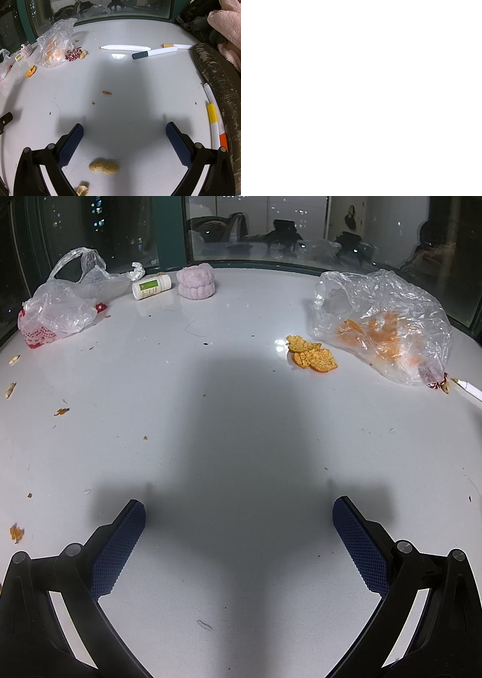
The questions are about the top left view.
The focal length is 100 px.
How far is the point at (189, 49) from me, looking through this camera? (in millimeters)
221 millimeters.

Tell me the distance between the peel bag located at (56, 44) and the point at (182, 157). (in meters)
The distance is about 0.29 meters.

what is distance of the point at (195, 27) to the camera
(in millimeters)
Around 237 millimeters.

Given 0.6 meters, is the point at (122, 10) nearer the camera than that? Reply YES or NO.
YES

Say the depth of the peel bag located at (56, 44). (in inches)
I'd estimate 7 inches.

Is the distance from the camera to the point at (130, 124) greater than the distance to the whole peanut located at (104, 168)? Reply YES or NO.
YES

